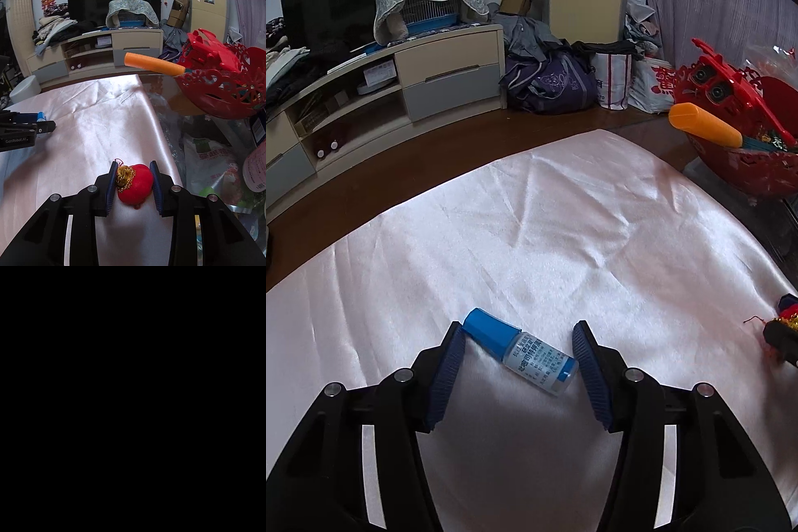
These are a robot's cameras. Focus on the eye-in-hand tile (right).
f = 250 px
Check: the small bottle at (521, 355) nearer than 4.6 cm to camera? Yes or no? No.
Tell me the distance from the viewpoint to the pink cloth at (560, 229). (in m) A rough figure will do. 0.16 m.
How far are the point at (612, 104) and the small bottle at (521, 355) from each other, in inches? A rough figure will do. 59 in.
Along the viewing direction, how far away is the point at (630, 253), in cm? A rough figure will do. 15 cm.
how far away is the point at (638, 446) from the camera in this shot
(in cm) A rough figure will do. 5 cm.
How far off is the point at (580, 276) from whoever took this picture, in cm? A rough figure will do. 14 cm.
